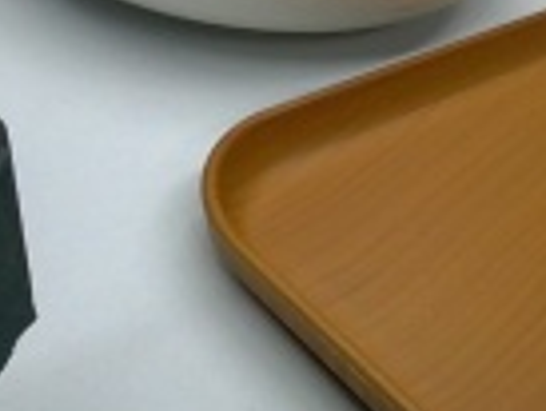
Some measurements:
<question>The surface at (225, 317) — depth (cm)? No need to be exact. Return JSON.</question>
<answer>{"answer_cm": 17}</answer>
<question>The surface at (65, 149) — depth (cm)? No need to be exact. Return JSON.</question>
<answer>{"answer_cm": 21}</answer>
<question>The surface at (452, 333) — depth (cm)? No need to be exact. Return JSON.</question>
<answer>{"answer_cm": 17}</answer>
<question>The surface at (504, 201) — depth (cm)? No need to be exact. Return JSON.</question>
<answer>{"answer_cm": 20}</answer>
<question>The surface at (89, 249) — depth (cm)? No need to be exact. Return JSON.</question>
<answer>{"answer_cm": 18}</answer>
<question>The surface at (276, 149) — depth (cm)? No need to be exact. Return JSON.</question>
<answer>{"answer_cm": 20}</answer>
